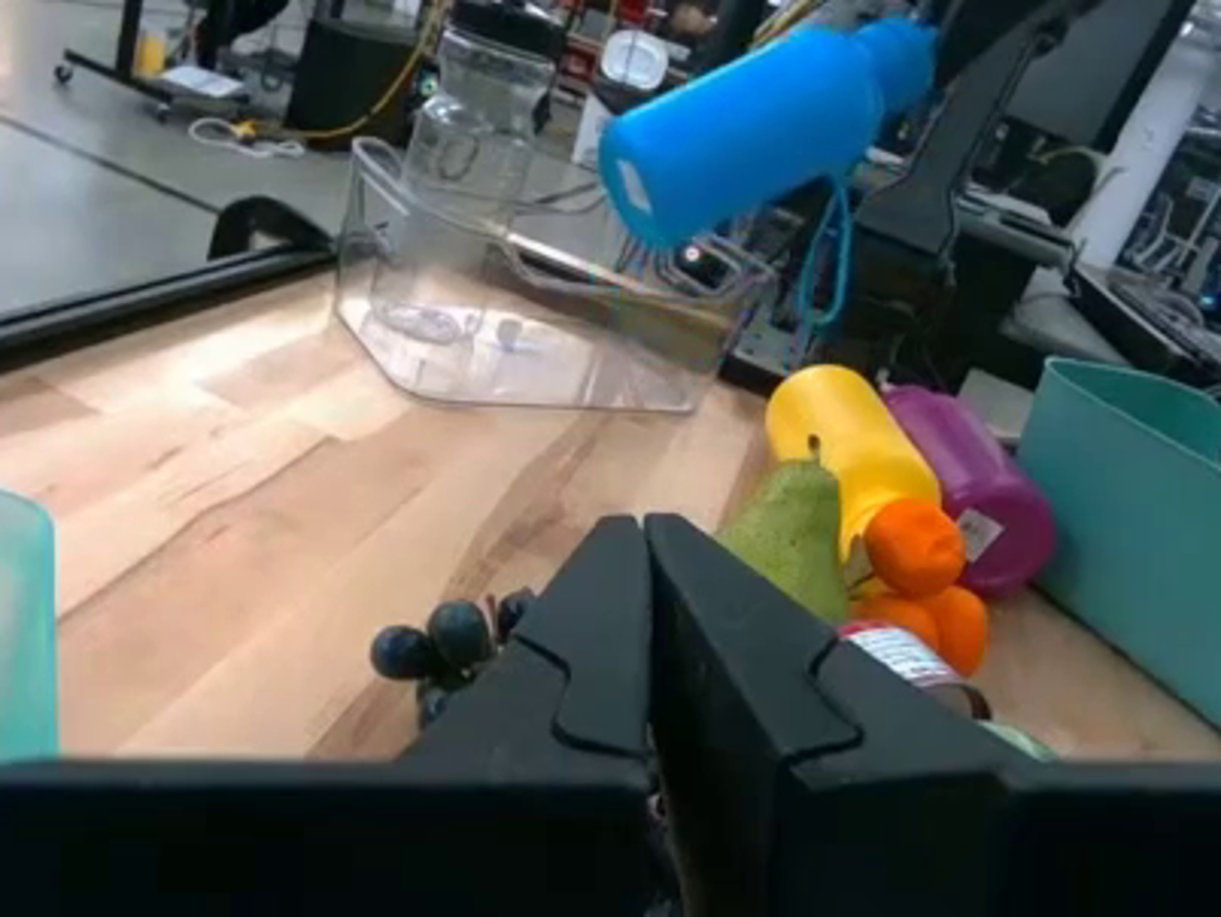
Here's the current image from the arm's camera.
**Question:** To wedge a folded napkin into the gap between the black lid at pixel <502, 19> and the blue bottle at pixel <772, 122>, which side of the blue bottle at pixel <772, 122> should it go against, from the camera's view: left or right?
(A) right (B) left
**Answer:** B

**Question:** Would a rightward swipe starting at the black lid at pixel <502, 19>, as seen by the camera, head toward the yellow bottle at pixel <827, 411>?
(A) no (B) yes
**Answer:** B

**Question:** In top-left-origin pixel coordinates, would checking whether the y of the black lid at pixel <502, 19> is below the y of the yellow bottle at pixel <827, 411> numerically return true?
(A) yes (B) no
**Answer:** A

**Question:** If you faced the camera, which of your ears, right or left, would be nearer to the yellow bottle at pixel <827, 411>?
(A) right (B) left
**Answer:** B

